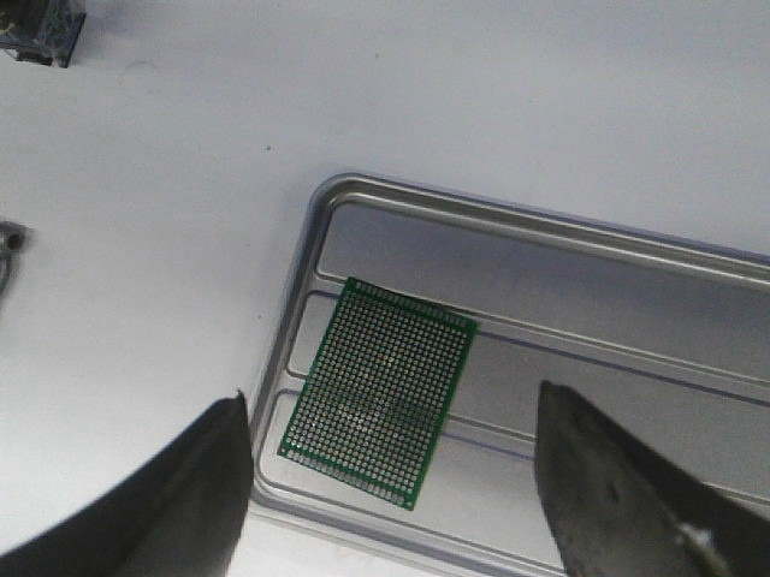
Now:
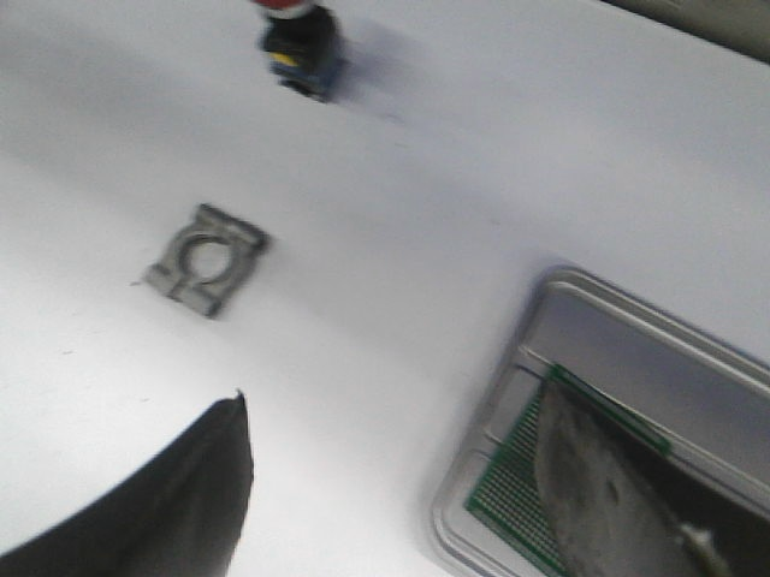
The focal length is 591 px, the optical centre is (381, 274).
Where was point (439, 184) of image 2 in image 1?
[201, 122]
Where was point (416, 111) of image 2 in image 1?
[164, 50]
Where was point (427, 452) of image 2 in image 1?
hidden
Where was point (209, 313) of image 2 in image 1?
out of view
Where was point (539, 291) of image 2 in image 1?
[319, 207]
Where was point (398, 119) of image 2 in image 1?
[146, 64]
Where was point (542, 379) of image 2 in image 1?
[337, 297]
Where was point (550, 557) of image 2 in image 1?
[373, 479]
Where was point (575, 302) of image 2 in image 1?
[360, 209]
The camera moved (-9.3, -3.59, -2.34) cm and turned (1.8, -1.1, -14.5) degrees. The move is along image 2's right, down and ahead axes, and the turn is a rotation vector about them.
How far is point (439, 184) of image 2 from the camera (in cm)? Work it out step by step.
Same point in image 1: (201, 122)
Lens distortion: small
Corrected for the turn = (201, 122) rotated by (-1.8, 1.1, 14.5) degrees = (255, 104)
Shift in x = 255 − 439 = -184 px
Pixels from centre = 255 − 381 = -126 px
Depth = (focal length × move right − pixels from centre × move ahead) / shift = (591 × (-9.3) − (-126) × (-2.34)) / (-184) = (-5496.3 − 294.84) / (-184) = -5791.14 / (-184) = 31.5 cm
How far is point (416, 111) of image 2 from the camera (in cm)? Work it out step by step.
Same point in image 1: (164, 50)
Lens distortion: small
Corrected for the turn = (164, 50) rotated by (-1.8, 1.1, 14.5) degrees = (239, 27)
Shift in x = 239 − 416 = -177 px
Pixels from centre = 239 − 381 = -142 px
Depth = (focal length × move right − pixels from centre × move ahead) / shift = (591 × (-9.3) − (-142) × (-2.34)) / (-177) = (-5496.3 − 332.28) / (-177) = -5828.58 / (-177) = 32.9 cm
